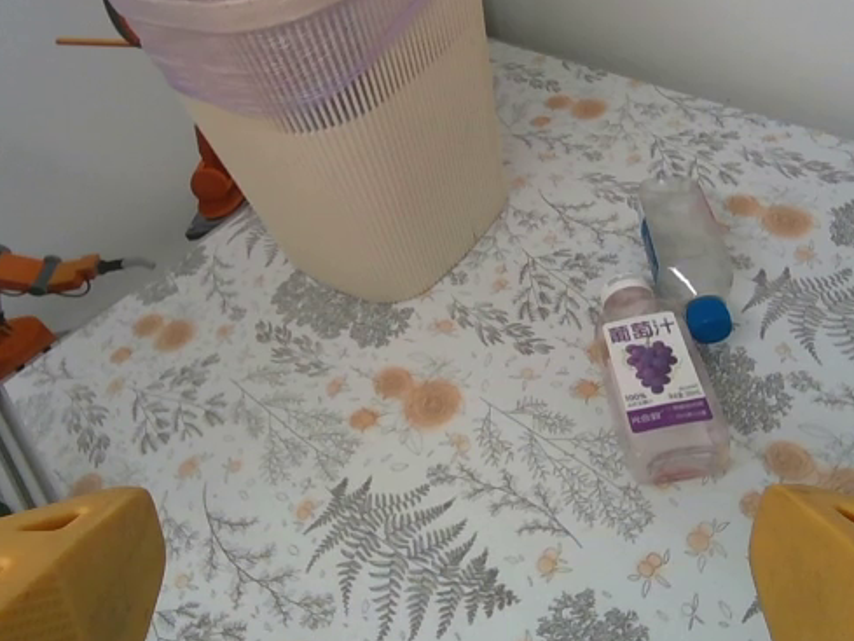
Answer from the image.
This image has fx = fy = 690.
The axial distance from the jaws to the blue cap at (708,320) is 35.7 cm.
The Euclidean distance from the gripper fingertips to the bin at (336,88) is 39.8 cm.
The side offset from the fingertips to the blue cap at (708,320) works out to 18.3 cm to the right.
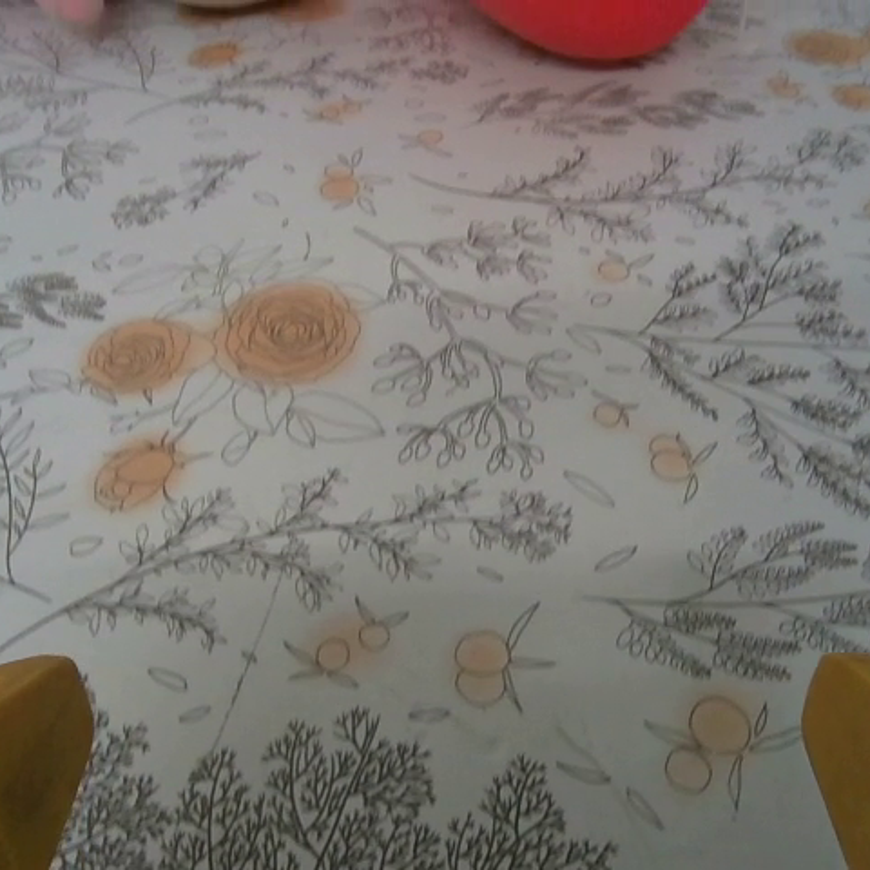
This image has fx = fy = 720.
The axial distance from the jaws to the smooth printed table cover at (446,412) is 9.7 cm.
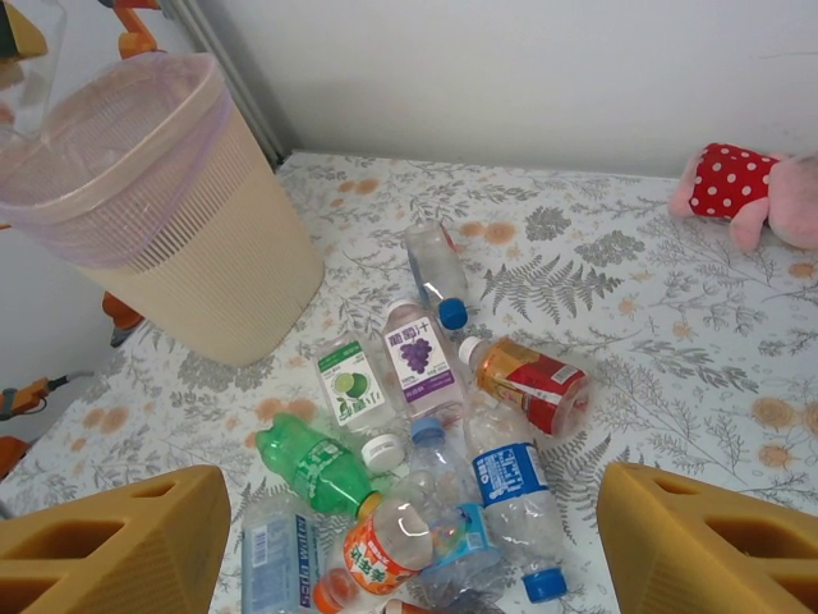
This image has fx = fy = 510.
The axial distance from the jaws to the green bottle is 27.3 cm.
